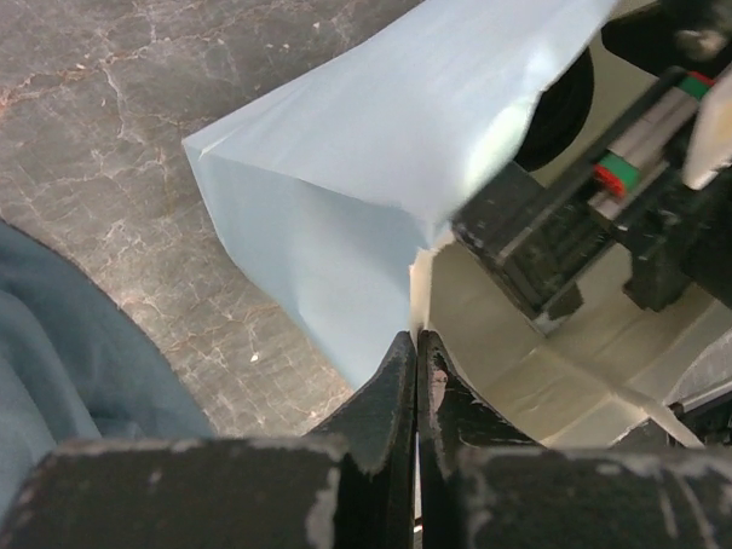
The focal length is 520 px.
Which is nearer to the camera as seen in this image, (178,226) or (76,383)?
(76,383)

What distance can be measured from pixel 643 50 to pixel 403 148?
0.408 ft

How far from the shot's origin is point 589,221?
0.120m

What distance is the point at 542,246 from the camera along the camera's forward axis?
116 mm

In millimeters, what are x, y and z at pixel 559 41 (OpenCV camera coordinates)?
(44, -52, 113)

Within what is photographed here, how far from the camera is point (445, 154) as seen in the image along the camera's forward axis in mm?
122

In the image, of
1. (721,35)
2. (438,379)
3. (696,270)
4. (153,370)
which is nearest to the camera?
(721,35)

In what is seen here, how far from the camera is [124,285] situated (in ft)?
1.090

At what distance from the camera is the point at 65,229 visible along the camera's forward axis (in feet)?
1.053

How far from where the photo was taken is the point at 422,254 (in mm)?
130

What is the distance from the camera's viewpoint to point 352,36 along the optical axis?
36.6cm

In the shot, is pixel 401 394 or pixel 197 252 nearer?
pixel 401 394

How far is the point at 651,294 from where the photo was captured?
148mm

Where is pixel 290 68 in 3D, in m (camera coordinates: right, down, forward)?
(-0.049, -0.137, 0.354)

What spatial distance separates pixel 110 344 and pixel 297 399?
4.79 inches

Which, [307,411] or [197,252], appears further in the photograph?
[307,411]

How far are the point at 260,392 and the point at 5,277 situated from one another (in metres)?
0.157

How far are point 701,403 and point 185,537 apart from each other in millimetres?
610

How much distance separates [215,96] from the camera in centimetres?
34.2

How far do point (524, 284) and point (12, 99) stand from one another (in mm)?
312

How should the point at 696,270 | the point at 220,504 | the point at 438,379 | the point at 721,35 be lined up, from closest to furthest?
the point at 220,504
the point at 721,35
the point at 438,379
the point at 696,270

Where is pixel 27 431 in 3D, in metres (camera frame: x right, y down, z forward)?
(-0.137, 0.064, 0.229)

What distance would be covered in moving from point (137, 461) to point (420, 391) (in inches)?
2.85
